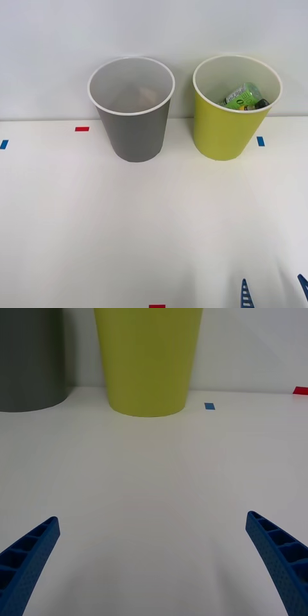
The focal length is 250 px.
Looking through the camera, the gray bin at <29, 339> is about 0.41 m away.
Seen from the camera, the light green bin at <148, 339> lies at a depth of 0.37 m.
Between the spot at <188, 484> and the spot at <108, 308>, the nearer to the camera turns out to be the spot at <188, 484>.
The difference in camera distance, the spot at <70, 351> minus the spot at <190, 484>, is 0.26 m.
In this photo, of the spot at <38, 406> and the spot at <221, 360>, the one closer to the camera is the spot at <38, 406>.
